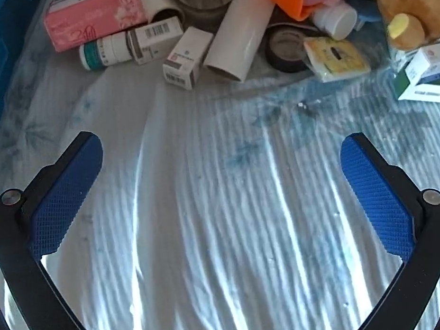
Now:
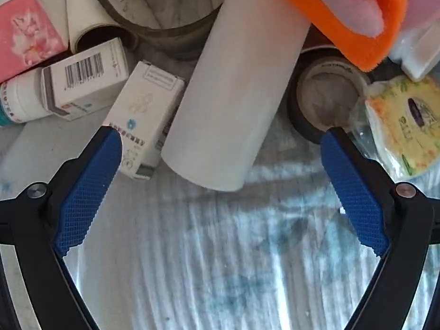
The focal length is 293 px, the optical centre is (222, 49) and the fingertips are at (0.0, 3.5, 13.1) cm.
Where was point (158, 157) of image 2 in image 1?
[198, 73]
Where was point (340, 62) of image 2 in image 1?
[292, 31]
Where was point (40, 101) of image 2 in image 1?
[128, 47]
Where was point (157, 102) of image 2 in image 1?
[199, 44]
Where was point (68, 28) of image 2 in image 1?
[149, 9]
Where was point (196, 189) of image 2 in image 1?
[218, 92]
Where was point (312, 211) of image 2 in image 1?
[282, 103]
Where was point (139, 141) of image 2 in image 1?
[191, 60]
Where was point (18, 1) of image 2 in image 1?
out of view
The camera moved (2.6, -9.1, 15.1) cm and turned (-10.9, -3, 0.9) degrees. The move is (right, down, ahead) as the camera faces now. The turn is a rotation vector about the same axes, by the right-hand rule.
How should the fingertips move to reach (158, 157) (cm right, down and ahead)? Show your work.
Same point in image 1: (198, 73)
Lens distortion: small
Corrected for the turn = (198, 73) rotated by (10.9, 3, -0.9) degrees = (213, 17)
Shift in y = 17 - 157 = -140 px
Pixels from centre = 17 - 49 = -32 px
Depth = (focal length * move down - pixels from centre * move ahead) / shift = (293 * (-9.1) - (-32) * 15.1) / (-140) = (-2666.3 - (-483.2)) / (-140) = -2183.1 / (-140) = 15.6 cm
Right of the camera ≈ -3.7 cm
Down from the camera ≈ 6.2 cm
From the fingertips = (right, down, depth) - fingertips = (-3.7, 6.2, 15.6) - (0.0, 3.5, 13.1) = (-3.7, 2.7, 2.5) cm
Is that point where the fingertips would close? no
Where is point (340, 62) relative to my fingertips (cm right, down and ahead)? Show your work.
Same point in image 1: (292, 31)
Lens distortion: small
Corrected for the turn = (292, 31) rotated by (10.9, 3, -0.9) degrees = (310, -28)
Shift in y = -28 - 62 = -90 px
Pixels from centre = -28 - 49 = -77 px
Depth = (focal length * move down - pixels from centre * move ahead) / shift = (293 * (-9.1) - (-77) * 15.1) / (-90) = (-2666.3 - (-1162.7)) / (-90) = -1503.6 / (-90) = 16.7 cm
Right of the camera ≈ 7.2 cm
Down from the camera ≈ 0.8 cm
From the fingertips = (right, down, depth) - fingertips = (7.2, 0.8, 16.7) - (0.0, 3.5, 13.1) = (7.2, -2.7, 3.6) cm
Is that point where the fingertips would close? no
